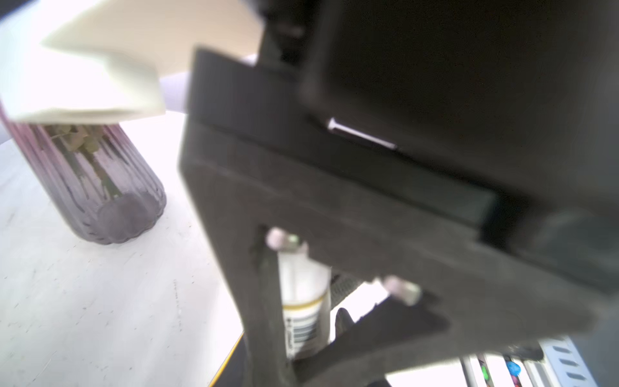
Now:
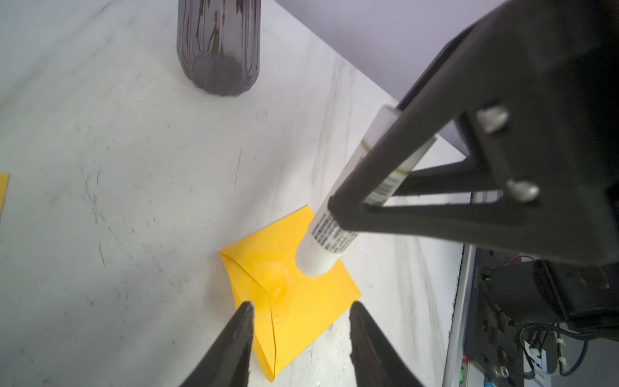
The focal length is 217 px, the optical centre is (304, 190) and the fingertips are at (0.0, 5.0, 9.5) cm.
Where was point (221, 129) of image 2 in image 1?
[147, 272]
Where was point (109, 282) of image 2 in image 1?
out of view
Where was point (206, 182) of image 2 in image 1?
[147, 346]
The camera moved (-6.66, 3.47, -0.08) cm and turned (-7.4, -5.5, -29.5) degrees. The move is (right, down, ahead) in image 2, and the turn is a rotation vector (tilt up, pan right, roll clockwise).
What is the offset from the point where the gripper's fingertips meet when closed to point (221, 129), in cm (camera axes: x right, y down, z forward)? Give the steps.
In image 1: (147, 272)
Lens distortion: small
With the camera's turn undone = (147, 272) rotated by (7.4, 5.5, 29.5) degrees = (167, 164)
Disparity in x = 167 - 221 = -54 px
Pixels from centre = 167 - 304 = -137 px
Depth = (focal length * move right - pixels from centre * move ahead) / disparity = (217 * (-6.66) - (-137) * (-0.08)) / (-54) = (-1445.22 - 10.96) / (-54) = -1456.18 / (-54) = 27.0 cm
Right of the camera: about -10.2 cm
Down from the camera: about -7.2 cm
From the fingertips = (right, down, depth) - fingertips = (-10.2, -7.2, 27.0) - (0.0, 5.0, 9.5) = (-10.2, -12.2, 17.5) cm
Between the fingers? no
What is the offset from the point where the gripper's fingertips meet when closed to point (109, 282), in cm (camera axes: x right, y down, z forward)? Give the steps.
In image 1: out of view, so can't triangulate
Depth: about 17.2 cm
Right of the camera: about -15.4 cm
Down from the camera: about 6.9 cm
From the fingertips = (right, down, depth) - fingertips = (-15.4, 6.9, 17.2) - (0.0, 5.0, 9.5) = (-15.4, 1.9, 7.7) cm
Between the fingers? no
